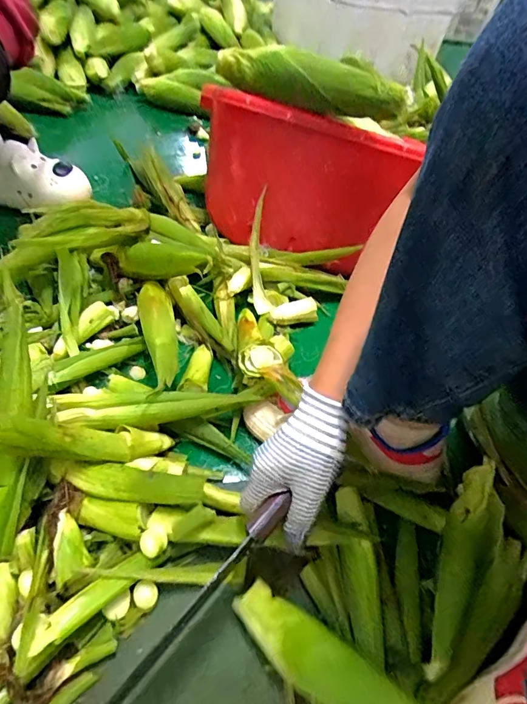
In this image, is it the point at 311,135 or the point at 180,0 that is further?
the point at 180,0

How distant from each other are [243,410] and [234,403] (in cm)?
2.1

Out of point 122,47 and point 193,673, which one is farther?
point 122,47

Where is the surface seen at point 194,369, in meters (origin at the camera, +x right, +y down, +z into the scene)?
(-0.092, 0.023, 0.548)

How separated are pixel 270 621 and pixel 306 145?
620 mm

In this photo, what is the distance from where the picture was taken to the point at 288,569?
1.321 ft

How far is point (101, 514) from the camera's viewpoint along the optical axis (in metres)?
0.41

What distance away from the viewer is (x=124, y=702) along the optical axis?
1.103 ft

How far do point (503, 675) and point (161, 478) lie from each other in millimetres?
350

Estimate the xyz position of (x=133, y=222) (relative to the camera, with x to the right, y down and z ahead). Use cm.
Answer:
(-20.1, -20.0, 63.5)

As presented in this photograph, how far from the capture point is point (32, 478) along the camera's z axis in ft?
1.31

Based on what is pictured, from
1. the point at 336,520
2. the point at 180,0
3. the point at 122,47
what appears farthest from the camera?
the point at 180,0

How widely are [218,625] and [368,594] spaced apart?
0.14 meters

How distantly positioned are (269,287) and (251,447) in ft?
0.89

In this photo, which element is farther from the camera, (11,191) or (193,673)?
(11,191)

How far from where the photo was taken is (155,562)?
38.3 centimetres

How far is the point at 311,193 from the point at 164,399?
0.42 metres

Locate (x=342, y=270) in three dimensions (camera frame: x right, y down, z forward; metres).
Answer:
(0.135, -0.138, 0.701)

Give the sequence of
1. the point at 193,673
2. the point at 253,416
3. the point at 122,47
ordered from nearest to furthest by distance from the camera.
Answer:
the point at 193,673, the point at 253,416, the point at 122,47

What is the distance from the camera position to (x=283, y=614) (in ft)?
1.18

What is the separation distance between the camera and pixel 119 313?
61.8 centimetres

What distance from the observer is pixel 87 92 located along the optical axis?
1140mm

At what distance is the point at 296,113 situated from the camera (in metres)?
0.61
